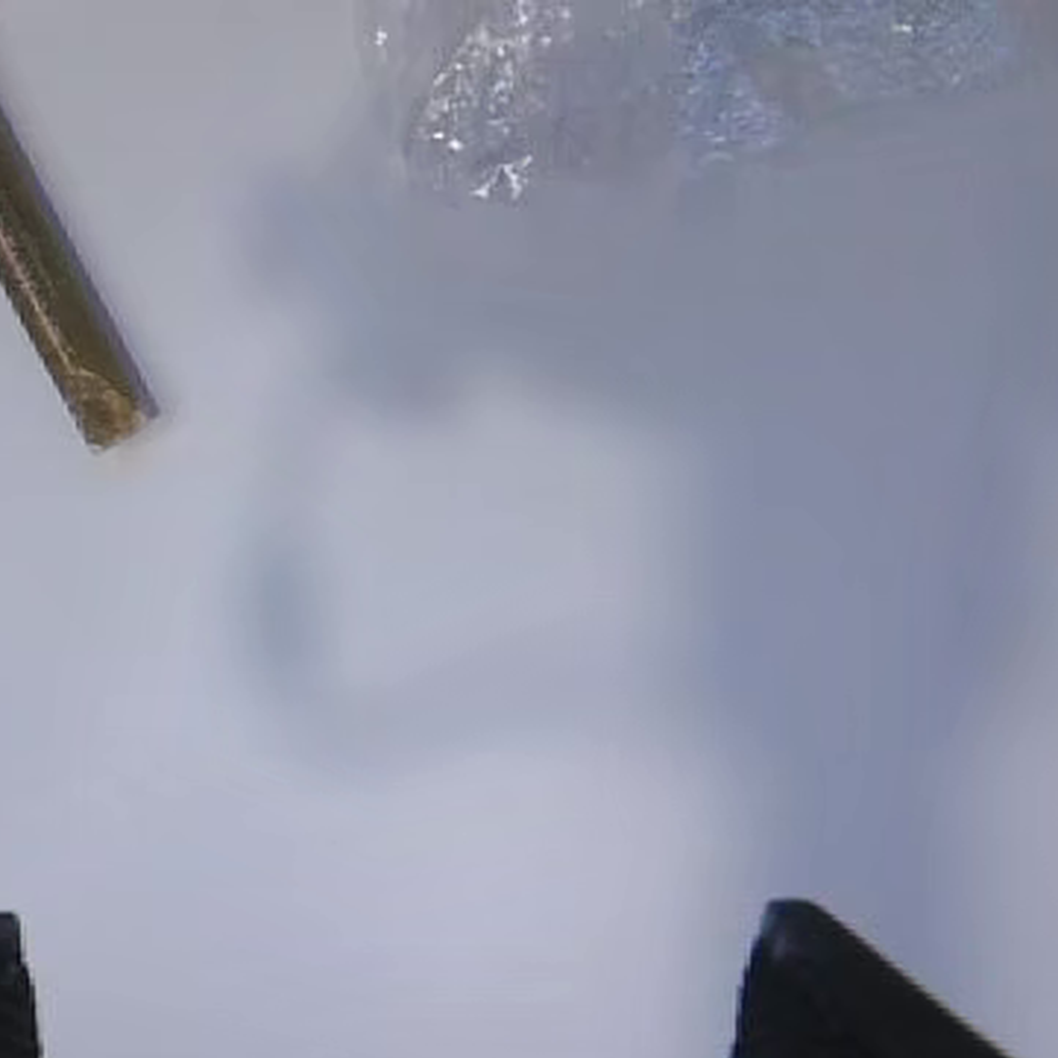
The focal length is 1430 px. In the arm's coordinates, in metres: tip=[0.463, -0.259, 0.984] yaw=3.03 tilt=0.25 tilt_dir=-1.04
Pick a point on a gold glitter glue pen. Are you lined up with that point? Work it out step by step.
Gold glitter glue pen: pixel (65, 300)
Spot straight below the gripper: (498, 567)
Error right in the image ≈ -0.092 m
Error up in the image ≈ 0.055 m
Image right, in the arm's axes = (cos(yaw), sin(yaw)) = (cos(3.03), sin(3.03)) = (-0.994, 0.111)
Image up, in the arm's axes = (-sin(yaw), cos(yaw)) = (-0.111, -0.994)
Move = error right · image right + error up · image up = -0.092 · (-0.994, 0.111) + 0.055 · (-0.111, -0.994) = (0.085, -0.065) m
Goal = tip + move = (0.463, -0.259) + (0.085, -0.065) = (0.548, -0.324) m
Length of the move = √(0.085² + (-0.065)²) = 0.107 m
Lined up (within 0.02 m)? 0.107 ≥ 0.02, so no
